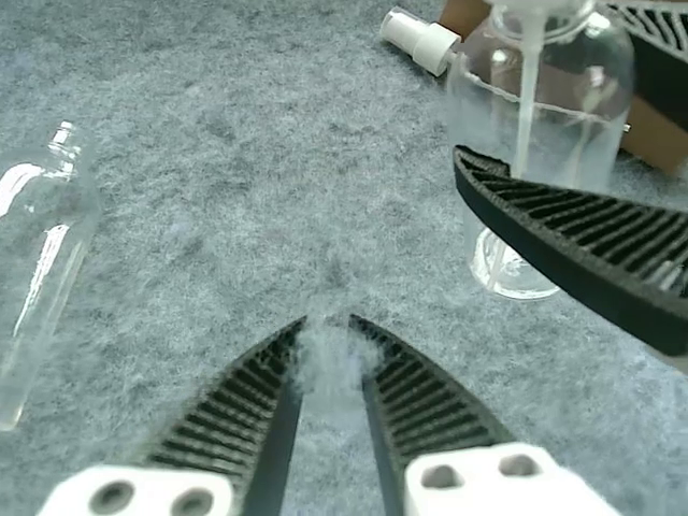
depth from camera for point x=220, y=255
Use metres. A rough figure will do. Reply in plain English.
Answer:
Its depth is about 0.20 meters.
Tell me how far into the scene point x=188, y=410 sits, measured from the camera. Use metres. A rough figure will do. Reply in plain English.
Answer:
About 0.09 meters.
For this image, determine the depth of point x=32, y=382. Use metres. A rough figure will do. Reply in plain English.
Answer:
Its depth is about 0.17 meters.
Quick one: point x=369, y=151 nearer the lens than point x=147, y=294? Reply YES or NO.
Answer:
NO
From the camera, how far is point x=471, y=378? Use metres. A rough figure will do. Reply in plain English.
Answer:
Maybe 0.20 meters.
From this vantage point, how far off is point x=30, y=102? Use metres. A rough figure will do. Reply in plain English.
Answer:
I'd say 0.22 meters.
